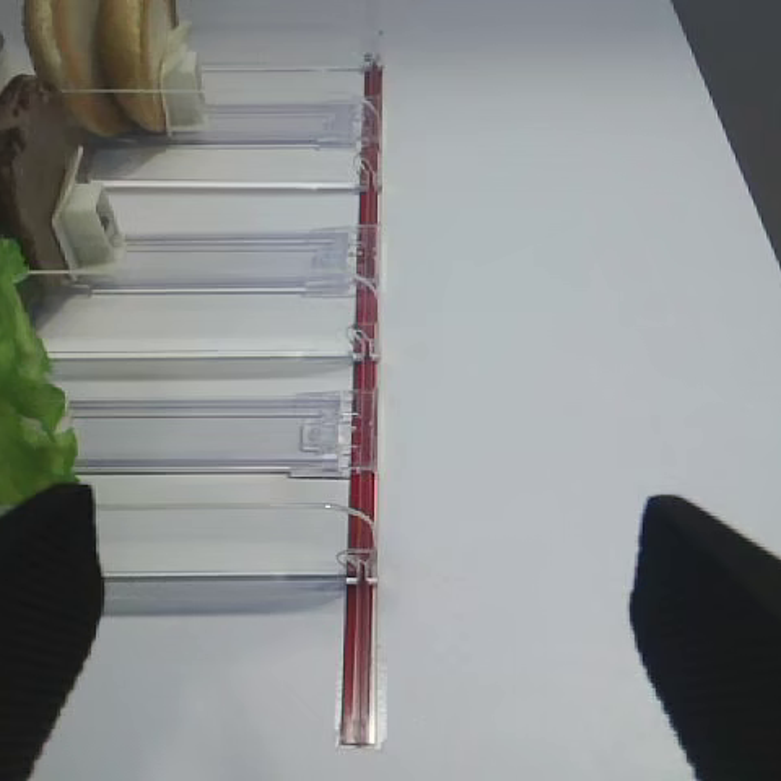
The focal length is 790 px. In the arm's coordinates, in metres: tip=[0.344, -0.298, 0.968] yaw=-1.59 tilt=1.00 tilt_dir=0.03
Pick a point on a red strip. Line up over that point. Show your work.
Red strip: pixel (358, 667)
Where the gripper would land: (413, 745)
Offset right in the picture ≈ -0.018 m
Offset up in the picture ≈ 0.025 m
Picture right, in the arm's axes = (cos(yaw), sin(yaw)) = (cos(-1.59), sin(-1.59)) = (-0.019, -1.000)
Picture up, in the arm's axes = (-sin(yaw), cos(yaw)) = (1.000, -0.019)
Move = offset right × picture right + offset up × picture up = -0.018 × (-0.019, -1.000) + 0.025 × (1.000, -0.019) = (0.025, 0.018) m
Goal = tip + move = (0.344, -0.298) + (0.025, 0.018) = (0.369, -0.280) m
Distance to move = √(0.025² + 0.018²) = 0.031 m
Lined up before the move (within 0.02 m)? 0.031 ≥ 0.02, so no
